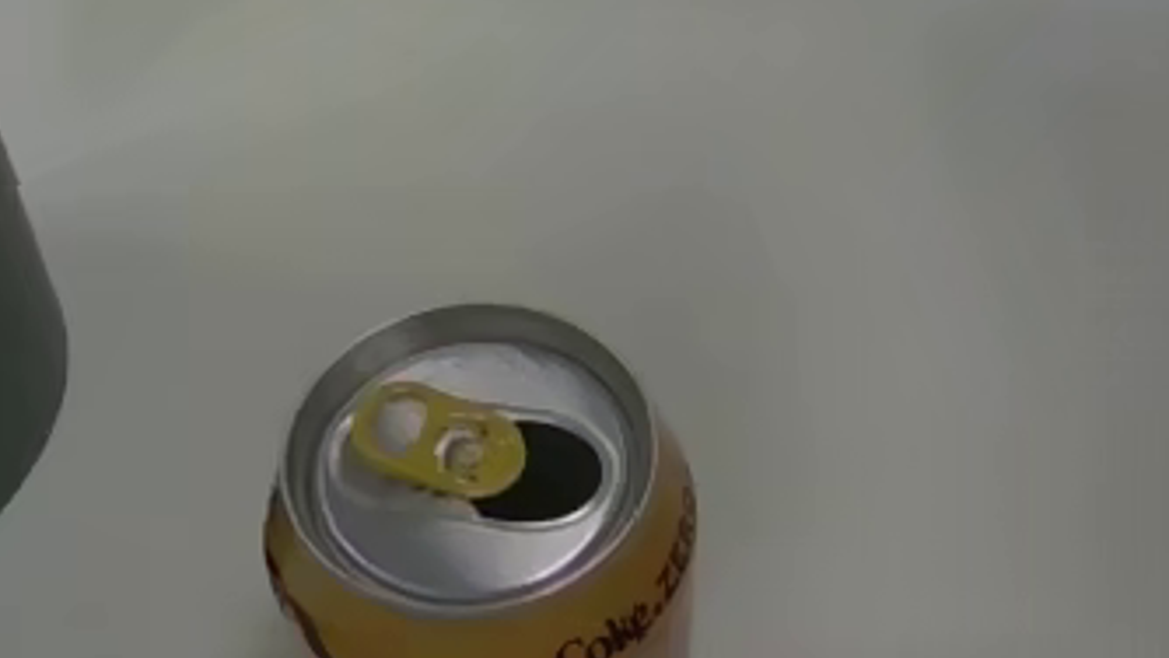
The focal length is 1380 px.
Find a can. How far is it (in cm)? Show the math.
Position in the image: (491, 575)
Edges: (288, 612), (691, 612)
Size in pixels = 691 - 288 = 403 px
Actual size ≈ 5.9 cm
Depth = focal length * actual size / size in pixels = 1380 * 5.9 / 403 = 20.2 cm
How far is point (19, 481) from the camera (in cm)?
34.9
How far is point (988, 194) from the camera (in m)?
0.398
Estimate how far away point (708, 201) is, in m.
0.400
